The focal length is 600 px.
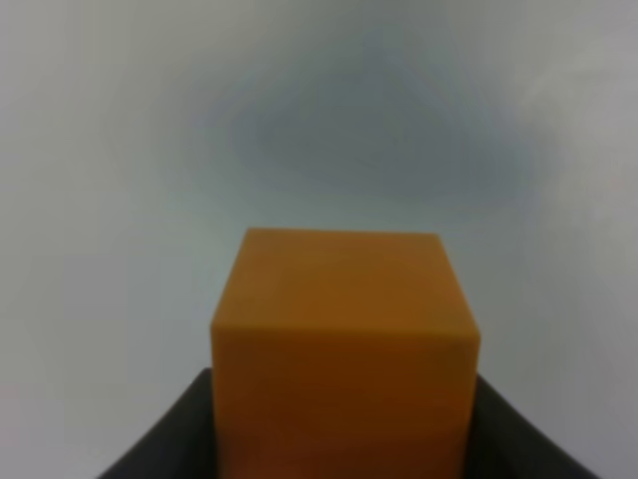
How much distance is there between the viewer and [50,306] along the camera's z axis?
283 mm

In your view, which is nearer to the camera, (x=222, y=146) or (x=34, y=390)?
(x=222, y=146)

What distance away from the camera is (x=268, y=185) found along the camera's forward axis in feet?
0.79

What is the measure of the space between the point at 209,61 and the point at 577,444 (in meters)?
0.22

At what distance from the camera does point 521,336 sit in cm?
24.8

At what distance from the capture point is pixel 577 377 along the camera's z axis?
25.1 cm

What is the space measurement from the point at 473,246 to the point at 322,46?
0.10 m

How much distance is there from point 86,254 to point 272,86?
0.12m

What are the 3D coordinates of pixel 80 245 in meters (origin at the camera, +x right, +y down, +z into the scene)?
(-0.107, 0.001, 0.268)

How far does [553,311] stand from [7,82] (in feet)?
0.78

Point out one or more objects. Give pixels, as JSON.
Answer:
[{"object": "orange cube", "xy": [344, 338]}]

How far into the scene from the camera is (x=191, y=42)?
0.23 m

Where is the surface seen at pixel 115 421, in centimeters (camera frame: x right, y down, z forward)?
(-10.4, 8.8, 30.2)

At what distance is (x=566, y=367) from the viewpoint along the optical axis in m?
0.25

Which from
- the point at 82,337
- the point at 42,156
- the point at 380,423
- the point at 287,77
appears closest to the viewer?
the point at 380,423

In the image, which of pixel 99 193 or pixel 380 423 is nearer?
pixel 380 423

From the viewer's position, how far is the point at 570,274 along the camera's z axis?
23.5 centimetres

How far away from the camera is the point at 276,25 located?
0.22m
